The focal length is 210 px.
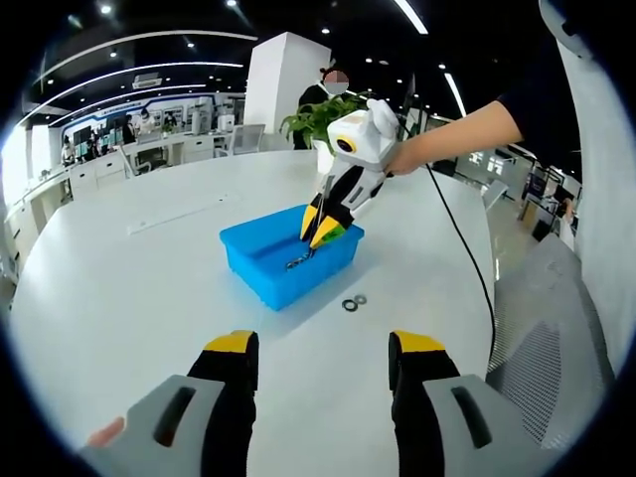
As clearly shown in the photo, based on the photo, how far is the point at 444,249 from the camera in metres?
0.39

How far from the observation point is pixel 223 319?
0.20 m

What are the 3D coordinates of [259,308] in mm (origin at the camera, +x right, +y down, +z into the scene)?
(-70, 77, 220)

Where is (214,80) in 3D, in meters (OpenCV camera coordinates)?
(-2.926, -4.301, 3.911)

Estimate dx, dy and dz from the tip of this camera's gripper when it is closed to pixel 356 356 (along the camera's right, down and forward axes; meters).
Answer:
(0.030, 0.056, 0.067)

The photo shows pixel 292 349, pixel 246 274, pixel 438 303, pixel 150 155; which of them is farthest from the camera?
pixel 150 155

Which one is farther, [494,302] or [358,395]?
[494,302]

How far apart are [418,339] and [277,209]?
1.336 feet

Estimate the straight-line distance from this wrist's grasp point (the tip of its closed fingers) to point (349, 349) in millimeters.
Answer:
92

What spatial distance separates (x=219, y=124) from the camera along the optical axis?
2943mm

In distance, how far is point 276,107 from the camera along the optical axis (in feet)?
8.83

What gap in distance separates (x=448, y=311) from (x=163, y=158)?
398.8 centimetres

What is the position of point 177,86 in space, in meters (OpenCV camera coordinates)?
(-3.735, -3.942, 3.334)

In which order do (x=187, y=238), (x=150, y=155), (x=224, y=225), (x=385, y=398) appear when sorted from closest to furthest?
(x=385, y=398)
(x=187, y=238)
(x=224, y=225)
(x=150, y=155)

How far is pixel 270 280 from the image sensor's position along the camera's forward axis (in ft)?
0.62

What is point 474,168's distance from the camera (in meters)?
4.13

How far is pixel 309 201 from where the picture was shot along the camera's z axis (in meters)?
0.51

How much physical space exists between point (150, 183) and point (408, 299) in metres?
0.83

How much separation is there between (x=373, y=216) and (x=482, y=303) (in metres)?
0.31

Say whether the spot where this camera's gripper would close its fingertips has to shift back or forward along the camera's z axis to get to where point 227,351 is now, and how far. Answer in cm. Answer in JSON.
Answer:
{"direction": "back", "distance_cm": 4.2}

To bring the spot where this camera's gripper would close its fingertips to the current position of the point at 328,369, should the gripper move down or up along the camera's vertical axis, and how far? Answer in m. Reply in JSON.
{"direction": "down", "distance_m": 0.061}

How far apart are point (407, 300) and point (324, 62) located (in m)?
4.11

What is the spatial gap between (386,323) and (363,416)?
0.12 meters

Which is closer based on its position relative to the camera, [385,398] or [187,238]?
[385,398]

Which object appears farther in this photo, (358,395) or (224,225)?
(224,225)

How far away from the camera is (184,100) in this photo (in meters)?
3.73

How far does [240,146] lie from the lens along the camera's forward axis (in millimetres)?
2311
